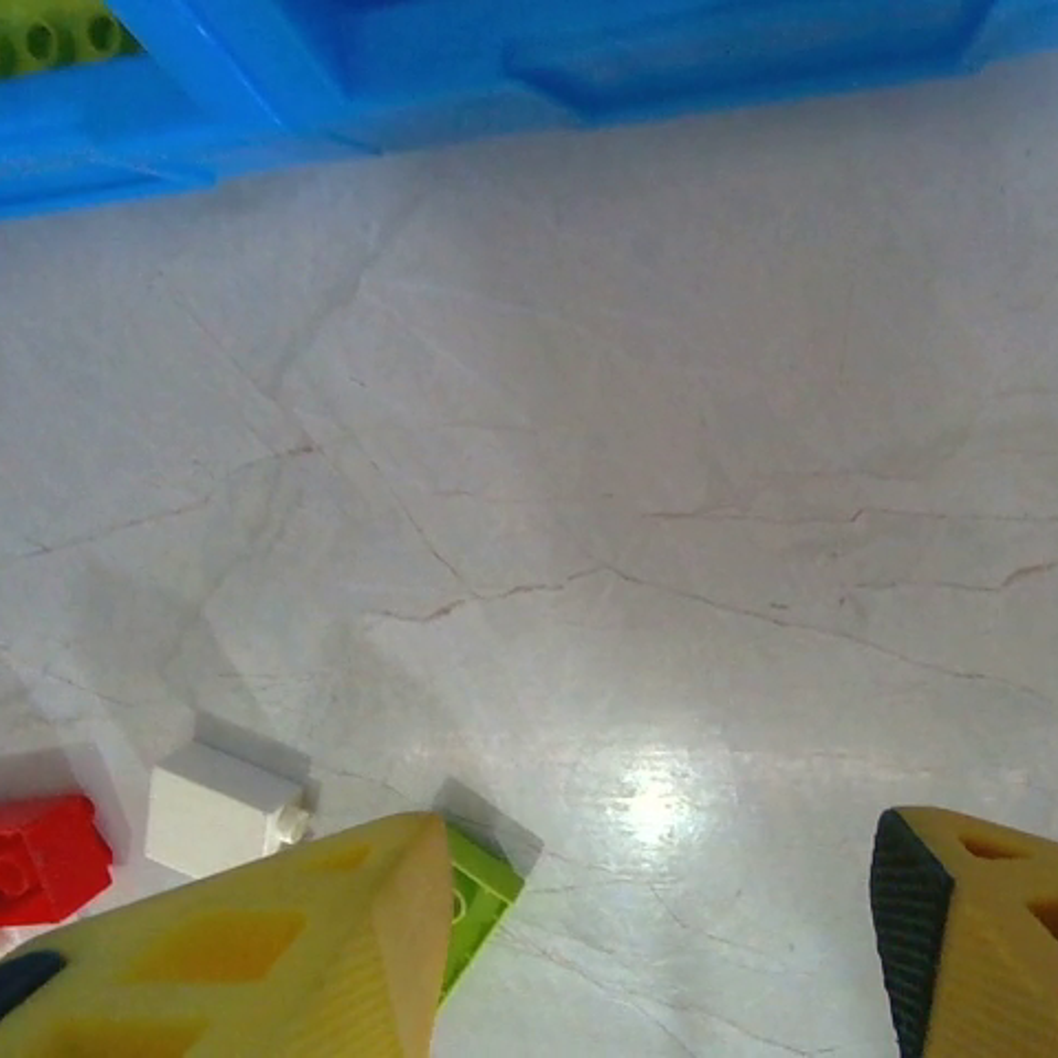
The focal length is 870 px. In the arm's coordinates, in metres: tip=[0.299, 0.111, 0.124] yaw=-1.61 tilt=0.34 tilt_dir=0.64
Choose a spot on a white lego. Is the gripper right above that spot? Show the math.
White lego: pixel (225, 814)
Going straight down, the gripper lands at: (766, 590)
Offset right in the picture ~ -0.145 m
Offset up in the picture ~ -0.068 m
Picture right, in the arm's axes = (cos(yaw), sin(yaw)) = (cos(-1.61), sin(-1.61)) = (-0.039, -0.999)
Picture up, in the arm's axes = (-sin(yaw), cos(yaw)) = (0.999, -0.039)
Move = offset right * picture right + offset up * picture up = -0.145 * (-0.039, -0.999) + (-0.068) * (0.999, -0.039) = (-0.062, 0.148) m
Target = tip + move = (0.299, 0.111) + (-0.062, 0.148) = (0.237, 0.259) m
Length of the move = sqrt((-0.062)**2 + 0.148**2) = 0.160 m
Lined up (within 0.02 m)? 0.160 >= 0.02, so no
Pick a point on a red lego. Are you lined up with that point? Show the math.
Red lego: pixel (29, 858)
Going straight down, the gripper lands at: (766, 590)
Offset right in the picture ~ -0.210 m
Offset up in the picture ~ -0.086 m
Picture right, in the arm's axes = (cos(yaw), sin(yaw)) = (cos(-1.61), sin(-1.61)) = (-0.039, -0.999)
Picture up, in the arm's axes = (-sin(yaw), cos(yaw)) = (0.999, -0.039)
Move = offset right * picture right + offset up * picture up = -0.210 * (-0.039, -0.999) + (-0.086) * (0.999, -0.039) = (-0.078, 0.213) m
Target = tip + move = (0.299, 0.111) + (-0.078, 0.213) = (0.221, 0.324) m
Length of the move = sqrt((-0.078)**2 + 0.213**2) = 0.227 m
Lined up (within 0.02 m)? 0.227 >= 0.02, so no
